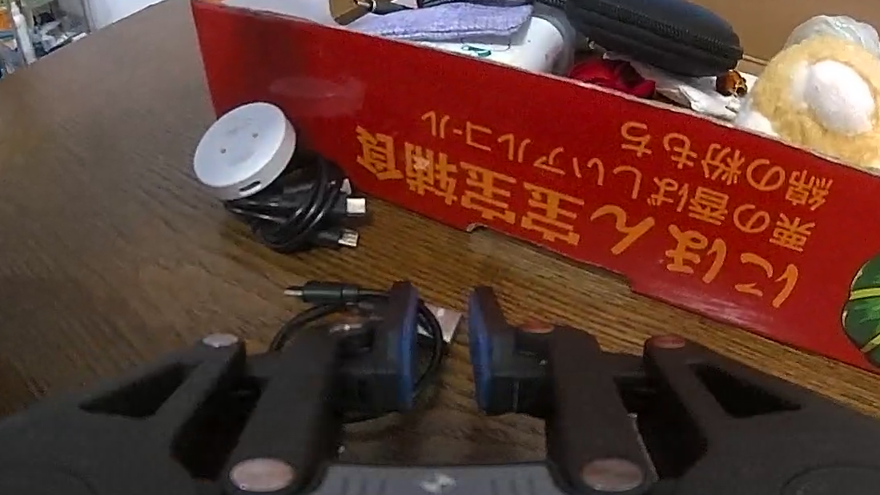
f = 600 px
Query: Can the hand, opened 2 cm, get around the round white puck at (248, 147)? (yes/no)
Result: no
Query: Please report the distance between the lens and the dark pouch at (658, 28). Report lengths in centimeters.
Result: 21.0 cm
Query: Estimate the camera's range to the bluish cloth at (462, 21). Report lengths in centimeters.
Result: 24.2 cm
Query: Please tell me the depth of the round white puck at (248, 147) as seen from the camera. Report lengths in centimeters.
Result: 21.2 cm
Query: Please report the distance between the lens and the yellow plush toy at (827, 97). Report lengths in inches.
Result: 5.9 in
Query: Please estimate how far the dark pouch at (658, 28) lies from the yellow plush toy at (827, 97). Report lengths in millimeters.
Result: 76 mm
